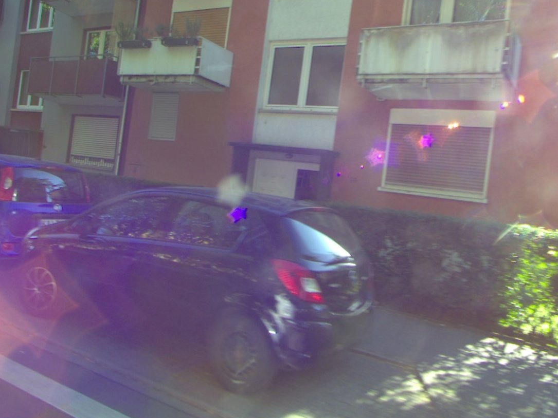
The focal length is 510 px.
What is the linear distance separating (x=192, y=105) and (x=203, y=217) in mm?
9265

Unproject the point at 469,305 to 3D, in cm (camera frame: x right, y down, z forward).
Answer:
(259, 127, 687)

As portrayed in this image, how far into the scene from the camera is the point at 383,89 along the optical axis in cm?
961

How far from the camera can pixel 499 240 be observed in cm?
680

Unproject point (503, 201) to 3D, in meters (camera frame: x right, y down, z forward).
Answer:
(4.06, -0.14, 9.07)

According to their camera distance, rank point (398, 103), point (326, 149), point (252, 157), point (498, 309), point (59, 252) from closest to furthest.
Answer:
1. point (59, 252)
2. point (498, 309)
3. point (398, 103)
4. point (326, 149)
5. point (252, 157)

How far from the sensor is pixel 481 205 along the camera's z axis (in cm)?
928

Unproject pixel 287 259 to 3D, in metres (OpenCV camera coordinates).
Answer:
(0.06, 0.36, 3.79)

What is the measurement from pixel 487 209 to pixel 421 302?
283 centimetres

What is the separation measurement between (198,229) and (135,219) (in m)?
0.91

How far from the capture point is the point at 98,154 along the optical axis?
1589 cm

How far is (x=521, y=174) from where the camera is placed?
893cm

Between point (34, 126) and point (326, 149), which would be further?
point (34, 126)

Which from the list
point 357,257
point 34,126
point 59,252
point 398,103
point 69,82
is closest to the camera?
point 357,257

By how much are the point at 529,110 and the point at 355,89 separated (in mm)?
3448

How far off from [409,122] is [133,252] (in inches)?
281

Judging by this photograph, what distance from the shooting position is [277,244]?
3.85 m

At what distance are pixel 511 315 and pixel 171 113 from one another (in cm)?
995

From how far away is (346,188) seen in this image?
10756 mm

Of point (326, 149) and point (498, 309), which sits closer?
point (498, 309)

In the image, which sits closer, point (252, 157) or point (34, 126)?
point (252, 157)

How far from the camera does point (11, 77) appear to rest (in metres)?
18.6

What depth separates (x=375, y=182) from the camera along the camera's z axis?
34.1 feet
